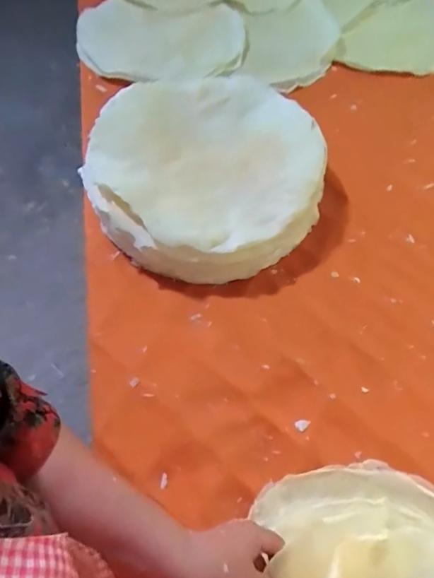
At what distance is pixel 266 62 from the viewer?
3.088 ft

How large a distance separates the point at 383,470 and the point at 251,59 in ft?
2.871

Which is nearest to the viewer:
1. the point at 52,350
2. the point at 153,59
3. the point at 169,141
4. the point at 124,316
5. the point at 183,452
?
the point at 183,452

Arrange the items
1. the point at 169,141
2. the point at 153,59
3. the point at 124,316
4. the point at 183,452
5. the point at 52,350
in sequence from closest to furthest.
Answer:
the point at 183,452
the point at 124,316
the point at 169,141
the point at 153,59
the point at 52,350

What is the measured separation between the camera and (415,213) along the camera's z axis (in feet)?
2.406

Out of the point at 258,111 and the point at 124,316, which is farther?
the point at 258,111

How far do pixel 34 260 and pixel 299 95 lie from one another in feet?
3.807

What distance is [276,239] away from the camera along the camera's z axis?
1.975ft

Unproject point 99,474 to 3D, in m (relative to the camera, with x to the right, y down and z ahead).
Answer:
(-0.104, 0.165, 0.359)

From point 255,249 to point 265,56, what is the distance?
0.592 metres

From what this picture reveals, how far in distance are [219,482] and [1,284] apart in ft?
4.381

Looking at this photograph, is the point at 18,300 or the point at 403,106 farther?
the point at 18,300

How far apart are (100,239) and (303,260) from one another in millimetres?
339

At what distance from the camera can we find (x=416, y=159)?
80.1 centimetres

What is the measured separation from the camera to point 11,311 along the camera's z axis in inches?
57.50

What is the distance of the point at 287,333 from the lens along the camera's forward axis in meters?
0.604

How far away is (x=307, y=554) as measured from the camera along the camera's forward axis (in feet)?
1.378

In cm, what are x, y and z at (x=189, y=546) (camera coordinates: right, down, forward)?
(-2.5, 22.6, 35.5)

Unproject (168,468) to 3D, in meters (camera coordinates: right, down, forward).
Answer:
(-0.060, 0.223, 0.504)

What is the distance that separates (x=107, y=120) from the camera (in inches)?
26.76

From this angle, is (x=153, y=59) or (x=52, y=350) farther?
(x=52, y=350)

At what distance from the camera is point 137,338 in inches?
23.01

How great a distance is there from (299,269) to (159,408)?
30.9 cm
